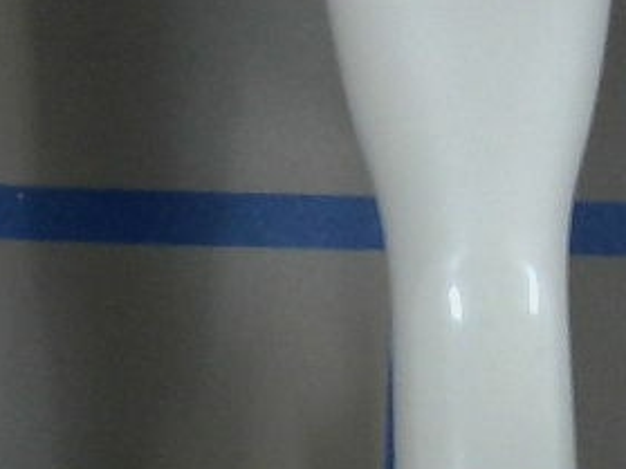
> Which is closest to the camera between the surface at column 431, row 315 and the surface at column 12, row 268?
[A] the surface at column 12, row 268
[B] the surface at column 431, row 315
B
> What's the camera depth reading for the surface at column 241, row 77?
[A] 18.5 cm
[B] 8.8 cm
A
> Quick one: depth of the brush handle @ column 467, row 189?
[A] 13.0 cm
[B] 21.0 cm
A
